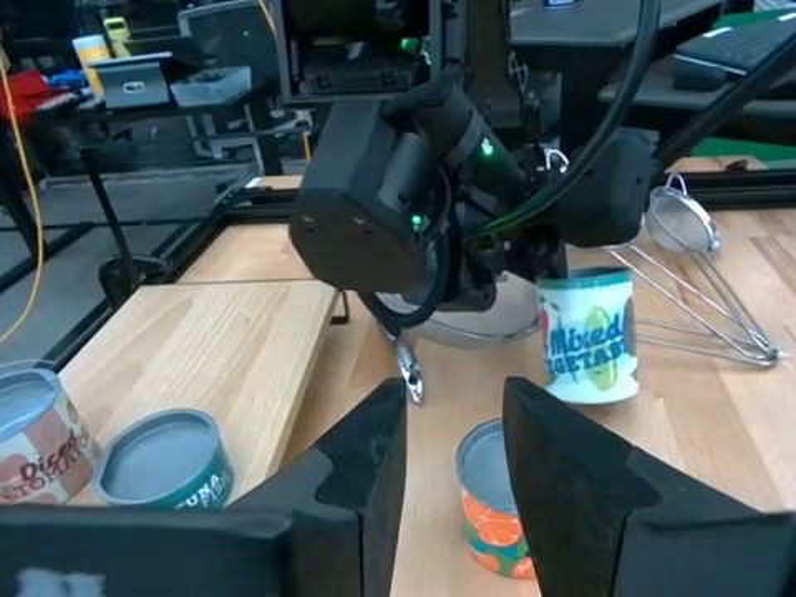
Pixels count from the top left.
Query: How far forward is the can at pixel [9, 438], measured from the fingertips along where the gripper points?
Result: 13.4 centimetres along the approach axis.
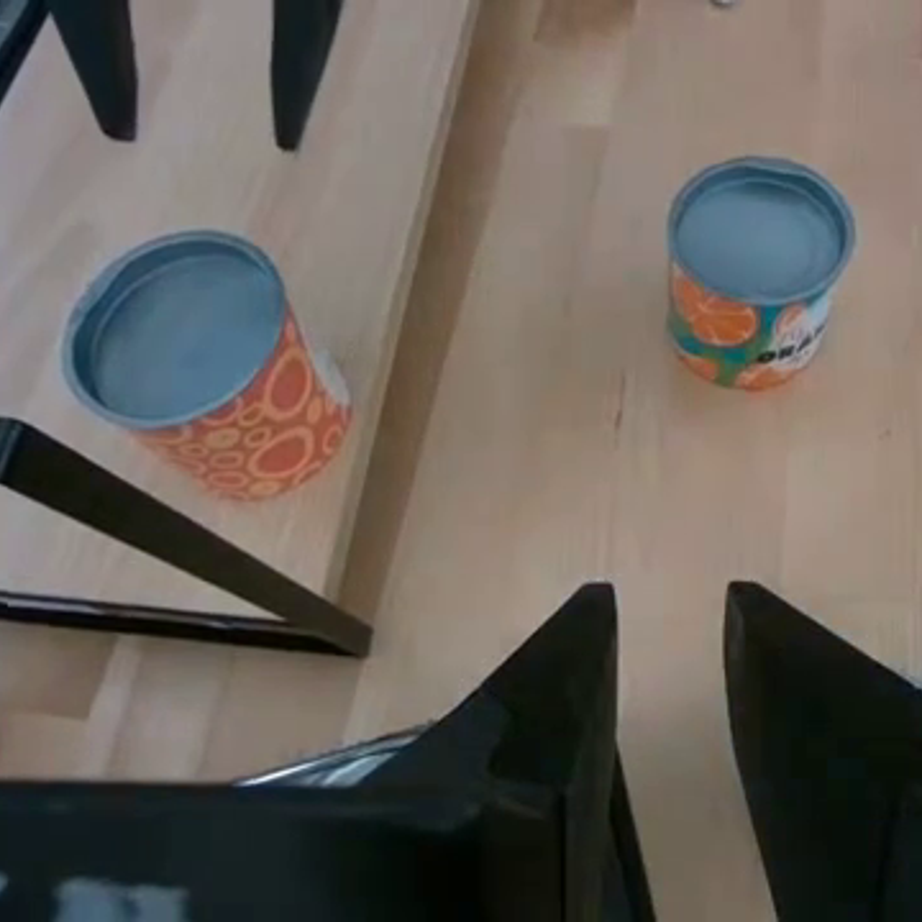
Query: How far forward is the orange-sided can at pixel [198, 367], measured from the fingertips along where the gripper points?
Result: 12.9 centimetres along the approach axis.
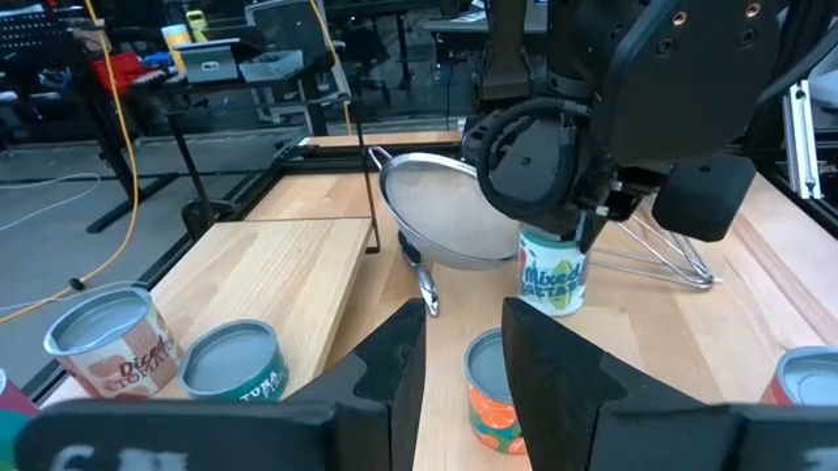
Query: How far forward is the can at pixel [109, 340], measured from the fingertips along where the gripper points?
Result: 13.4 centimetres along the approach axis.
